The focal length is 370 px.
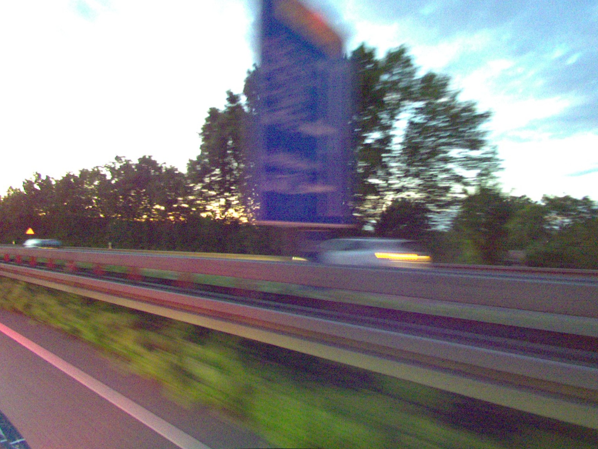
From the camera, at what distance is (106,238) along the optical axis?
1560 inches

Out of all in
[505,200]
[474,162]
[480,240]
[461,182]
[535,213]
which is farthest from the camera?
[535,213]

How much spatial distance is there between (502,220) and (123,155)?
1320 inches

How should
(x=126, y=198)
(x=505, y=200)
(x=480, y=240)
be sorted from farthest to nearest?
(x=126, y=198) > (x=480, y=240) > (x=505, y=200)

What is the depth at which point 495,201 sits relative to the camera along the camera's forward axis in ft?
82.3

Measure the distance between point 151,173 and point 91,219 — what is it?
41.1 feet

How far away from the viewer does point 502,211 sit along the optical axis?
25539mm

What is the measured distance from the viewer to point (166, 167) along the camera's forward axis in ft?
114

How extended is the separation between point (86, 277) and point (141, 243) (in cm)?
3023

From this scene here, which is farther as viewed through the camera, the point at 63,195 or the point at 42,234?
the point at 42,234

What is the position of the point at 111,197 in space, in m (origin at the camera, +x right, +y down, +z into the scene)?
(-18.10, -2.52, 35.10)

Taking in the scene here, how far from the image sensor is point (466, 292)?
11805 millimetres

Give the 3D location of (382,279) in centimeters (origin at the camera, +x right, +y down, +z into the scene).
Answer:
(265, 171, 1200)

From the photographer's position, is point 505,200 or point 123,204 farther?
point 123,204

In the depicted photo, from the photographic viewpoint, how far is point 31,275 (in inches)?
323

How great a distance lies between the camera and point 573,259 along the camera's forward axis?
22847 millimetres

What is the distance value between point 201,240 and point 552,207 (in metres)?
47.1

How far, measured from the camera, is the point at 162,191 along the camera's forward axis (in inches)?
1252

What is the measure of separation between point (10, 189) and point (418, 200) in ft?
238

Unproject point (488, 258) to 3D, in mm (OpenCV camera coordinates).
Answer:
(13383, 2340, 27061)

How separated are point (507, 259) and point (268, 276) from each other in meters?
19.7

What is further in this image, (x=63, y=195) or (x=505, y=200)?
(x=63, y=195)

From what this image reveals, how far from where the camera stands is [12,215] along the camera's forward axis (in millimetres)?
55509
